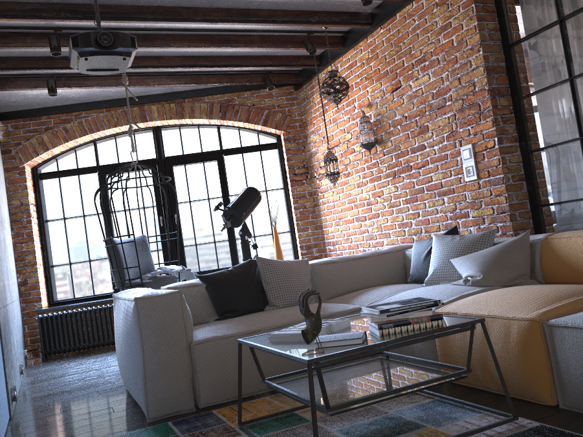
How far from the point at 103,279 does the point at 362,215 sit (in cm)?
3955

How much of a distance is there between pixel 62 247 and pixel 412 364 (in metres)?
42.6

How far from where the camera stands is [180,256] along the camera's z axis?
668cm

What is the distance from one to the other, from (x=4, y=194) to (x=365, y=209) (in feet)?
11.8

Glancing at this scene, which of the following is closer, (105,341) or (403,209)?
(403,209)

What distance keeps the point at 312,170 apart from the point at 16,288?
337 centimetres

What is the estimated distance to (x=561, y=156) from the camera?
12.2ft

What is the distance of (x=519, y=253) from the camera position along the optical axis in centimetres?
324

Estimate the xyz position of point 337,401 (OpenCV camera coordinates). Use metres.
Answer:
(0.17, 0.68, 2.12)

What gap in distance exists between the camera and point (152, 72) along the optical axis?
572cm

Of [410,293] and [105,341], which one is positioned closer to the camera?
[410,293]

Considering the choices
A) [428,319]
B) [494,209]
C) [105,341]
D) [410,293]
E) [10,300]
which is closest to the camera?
[428,319]

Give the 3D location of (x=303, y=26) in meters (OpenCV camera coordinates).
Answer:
(0.10, -1.72, 5.15)

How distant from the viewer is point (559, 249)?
311 cm

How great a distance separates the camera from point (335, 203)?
20.2 feet

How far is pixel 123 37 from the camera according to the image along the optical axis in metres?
3.67

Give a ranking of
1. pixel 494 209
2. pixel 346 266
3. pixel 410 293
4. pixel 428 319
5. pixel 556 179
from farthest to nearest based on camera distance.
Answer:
pixel 346 266
pixel 494 209
pixel 556 179
pixel 410 293
pixel 428 319

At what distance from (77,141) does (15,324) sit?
234 centimetres

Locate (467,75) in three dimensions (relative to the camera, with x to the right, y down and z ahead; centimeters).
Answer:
(126, -102, 410)

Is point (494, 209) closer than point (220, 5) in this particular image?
Yes

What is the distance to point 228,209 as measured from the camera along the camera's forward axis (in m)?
5.56

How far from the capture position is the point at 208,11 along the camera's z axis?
4.45 meters

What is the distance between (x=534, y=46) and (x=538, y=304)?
2.06 meters
